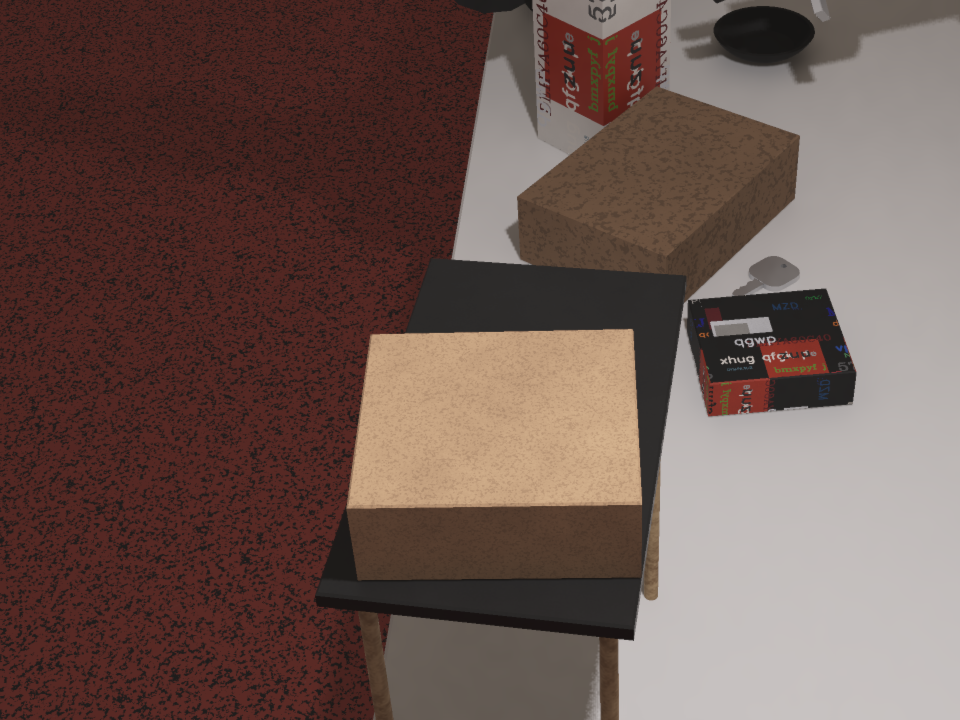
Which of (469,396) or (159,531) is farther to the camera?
(159,531)

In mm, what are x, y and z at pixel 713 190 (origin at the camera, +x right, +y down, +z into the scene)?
(145, -105, 1012)

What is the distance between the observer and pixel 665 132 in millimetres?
1064

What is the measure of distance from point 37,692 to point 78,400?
0.427 meters

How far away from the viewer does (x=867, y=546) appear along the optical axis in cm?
84.9

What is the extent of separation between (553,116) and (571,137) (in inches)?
0.78

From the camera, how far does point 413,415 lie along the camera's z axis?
0.602 meters

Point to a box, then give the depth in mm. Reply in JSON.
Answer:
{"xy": [497, 457], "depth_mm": 583}

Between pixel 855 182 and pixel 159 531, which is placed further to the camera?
pixel 159 531

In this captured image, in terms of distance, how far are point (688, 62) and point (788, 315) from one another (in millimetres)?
337

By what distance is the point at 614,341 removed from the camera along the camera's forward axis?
628mm

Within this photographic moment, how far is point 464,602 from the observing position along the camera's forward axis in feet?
1.915

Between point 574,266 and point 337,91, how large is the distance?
4.718 ft

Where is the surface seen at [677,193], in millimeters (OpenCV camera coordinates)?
(123, -104, 1011)

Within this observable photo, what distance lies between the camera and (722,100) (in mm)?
1184

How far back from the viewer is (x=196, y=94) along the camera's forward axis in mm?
2411

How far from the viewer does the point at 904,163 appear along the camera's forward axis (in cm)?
111.0
